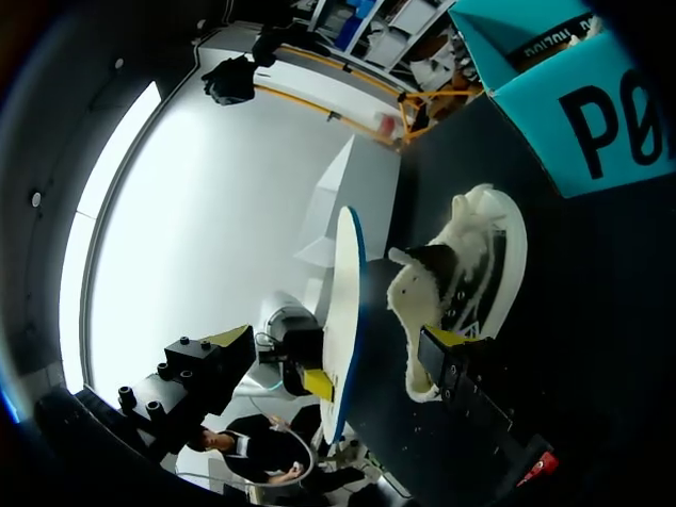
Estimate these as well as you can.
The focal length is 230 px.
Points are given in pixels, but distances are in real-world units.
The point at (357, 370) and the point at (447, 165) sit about 44 centimetres from each other.
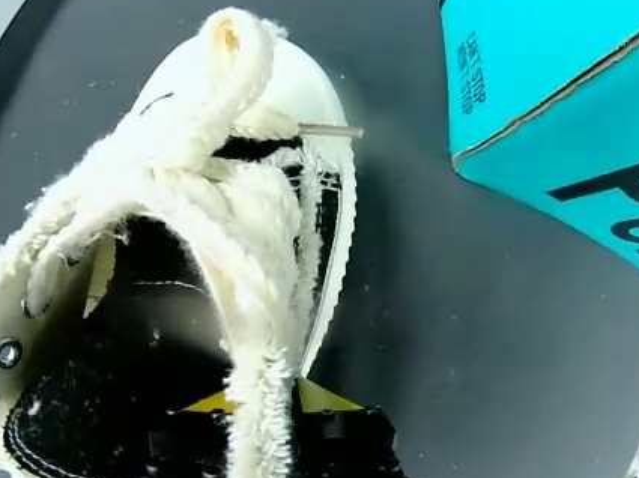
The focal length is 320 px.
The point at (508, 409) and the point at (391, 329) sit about 10 centimetres from each other.
